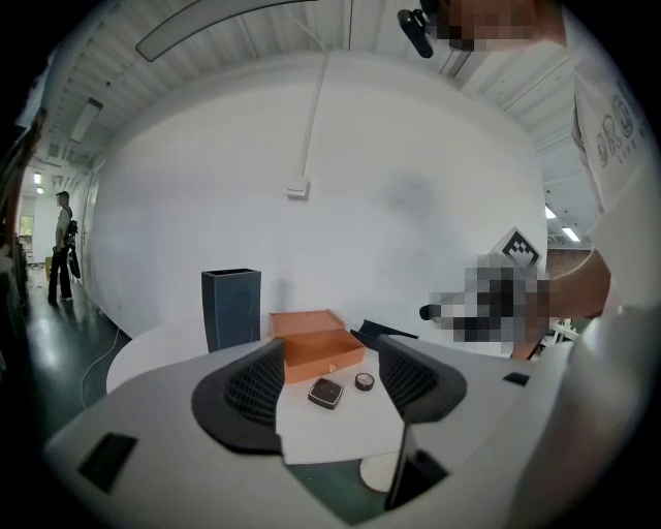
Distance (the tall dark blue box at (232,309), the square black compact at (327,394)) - 30 cm
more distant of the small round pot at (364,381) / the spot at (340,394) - The small round pot at (364,381)
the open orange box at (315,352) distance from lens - 45 cm
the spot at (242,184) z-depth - 64 cm
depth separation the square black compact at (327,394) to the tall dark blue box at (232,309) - 7 cm
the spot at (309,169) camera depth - 63 cm
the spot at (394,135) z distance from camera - 60 cm
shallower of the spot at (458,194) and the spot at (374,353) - The spot at (374,353)
